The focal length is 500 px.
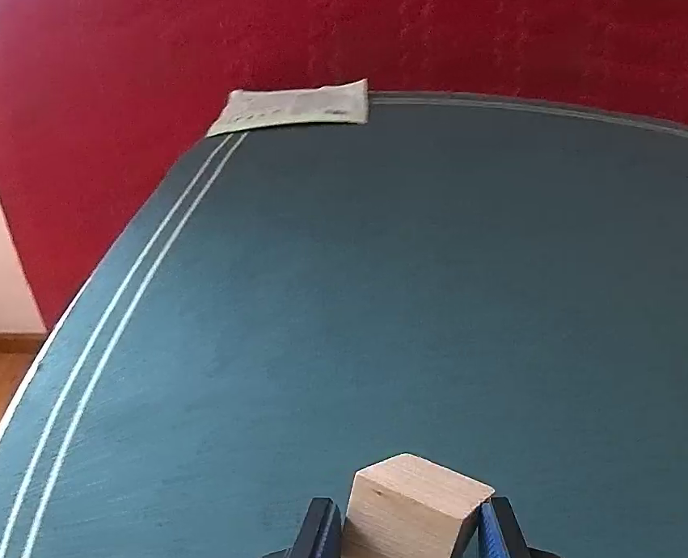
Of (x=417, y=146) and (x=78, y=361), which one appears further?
(x=417, y=146)

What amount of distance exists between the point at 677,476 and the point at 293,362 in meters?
0.163

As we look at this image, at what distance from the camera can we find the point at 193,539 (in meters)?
0.147

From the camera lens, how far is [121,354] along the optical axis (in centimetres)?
22.3

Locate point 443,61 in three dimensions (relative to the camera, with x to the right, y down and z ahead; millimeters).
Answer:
(98, -240, 498)

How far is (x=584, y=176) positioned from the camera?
0.343 meters

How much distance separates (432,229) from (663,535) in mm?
202

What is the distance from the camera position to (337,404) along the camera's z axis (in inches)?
7.43

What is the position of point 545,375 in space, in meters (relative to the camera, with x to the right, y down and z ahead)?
(0.084, 0.038, 0.193)

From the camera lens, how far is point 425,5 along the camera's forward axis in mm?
470

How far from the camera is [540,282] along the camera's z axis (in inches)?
9.53

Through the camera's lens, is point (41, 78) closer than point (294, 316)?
No

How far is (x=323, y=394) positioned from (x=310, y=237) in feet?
0.385

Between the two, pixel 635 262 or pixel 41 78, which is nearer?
pixel 635 262

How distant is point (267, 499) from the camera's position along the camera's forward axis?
158 mm

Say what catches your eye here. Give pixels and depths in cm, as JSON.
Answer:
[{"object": "folded paper", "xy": [295, 107], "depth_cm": 46.1}, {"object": "green table cover", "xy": [493, 299], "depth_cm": 23.3}, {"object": "pale wooden block", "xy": [412, 534], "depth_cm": 10.3}]

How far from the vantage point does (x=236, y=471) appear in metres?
0.168

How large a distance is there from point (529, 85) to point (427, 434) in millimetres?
456
